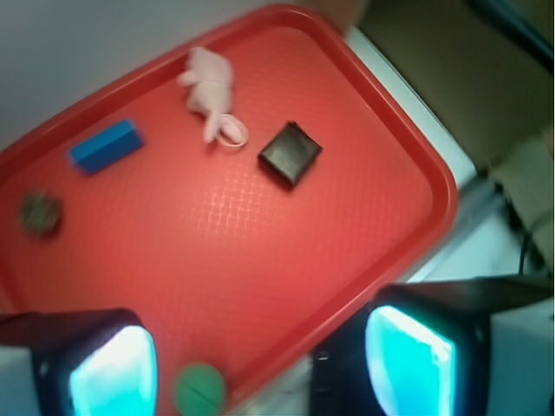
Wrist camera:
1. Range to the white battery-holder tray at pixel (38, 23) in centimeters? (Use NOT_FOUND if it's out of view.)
NOT_FOUND
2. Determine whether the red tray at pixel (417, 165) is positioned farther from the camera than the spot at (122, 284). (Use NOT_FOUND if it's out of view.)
Yes.
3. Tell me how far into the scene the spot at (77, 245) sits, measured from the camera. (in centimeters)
~27.0 cm.
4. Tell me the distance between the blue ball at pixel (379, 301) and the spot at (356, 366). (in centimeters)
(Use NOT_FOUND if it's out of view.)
NOT_FOUND
